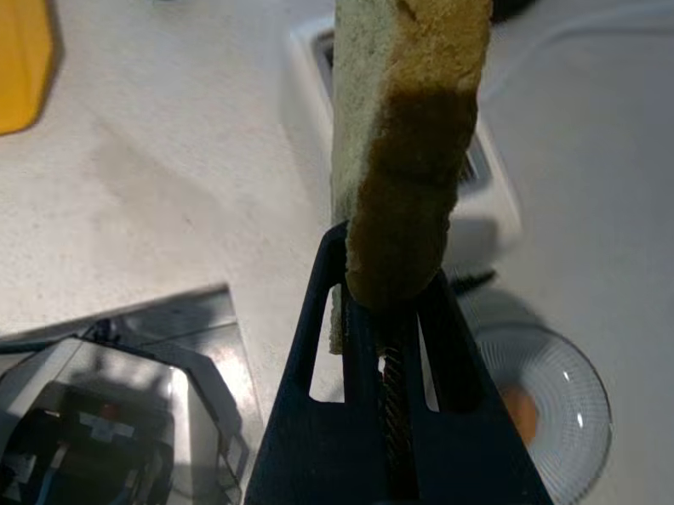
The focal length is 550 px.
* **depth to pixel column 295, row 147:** 0.559 meters.
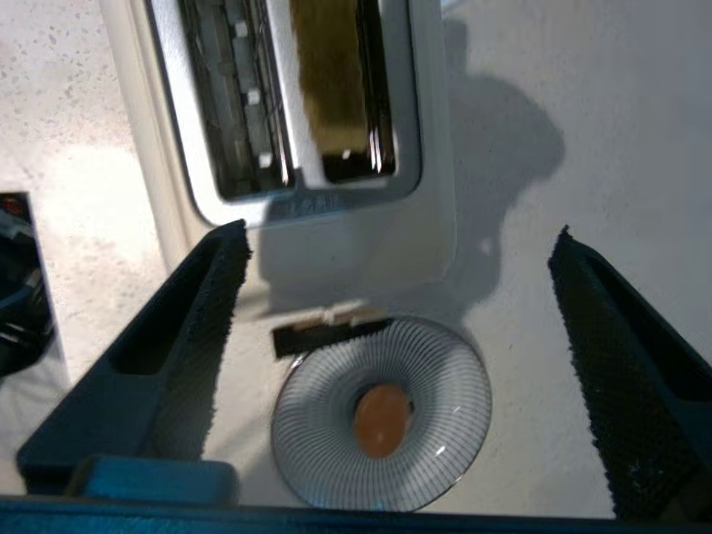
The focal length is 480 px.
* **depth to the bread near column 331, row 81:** 0.183 meters.
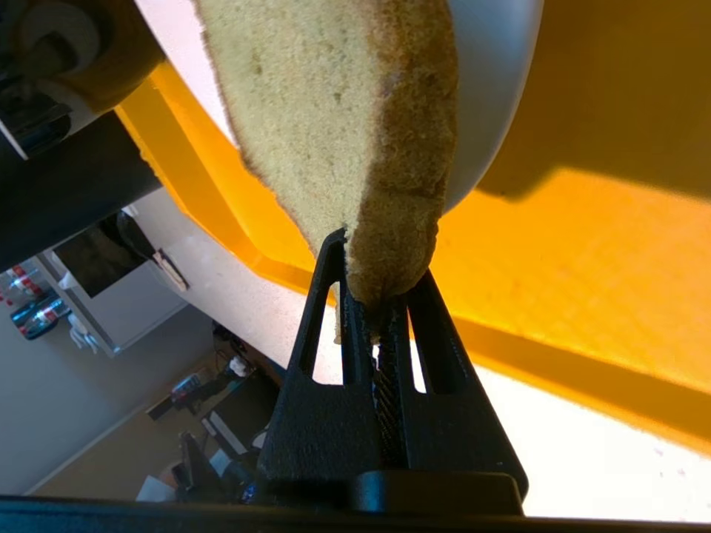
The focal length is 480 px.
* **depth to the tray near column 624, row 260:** 0.125 meters.
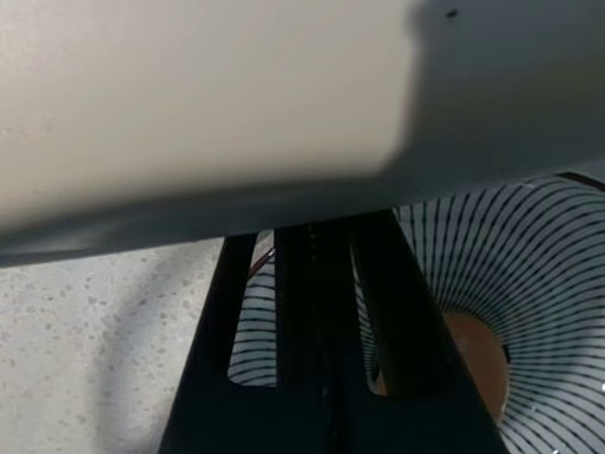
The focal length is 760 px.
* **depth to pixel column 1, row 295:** 0.259 meters.
